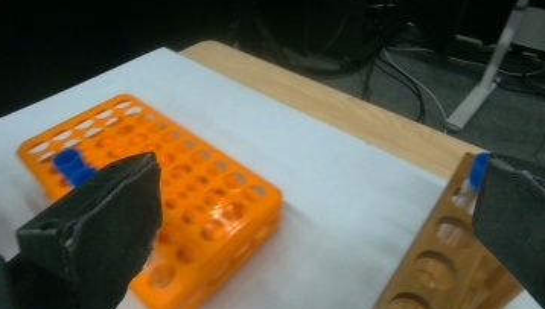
the spot at pixel (61, 34) depth estimate: 1022 mm
the wooden rack at (448, 270) to the spot at pixel (242, 210) straight line: 148 mm
camera-to-wooden rack at (448, 270) distance: 176 mm
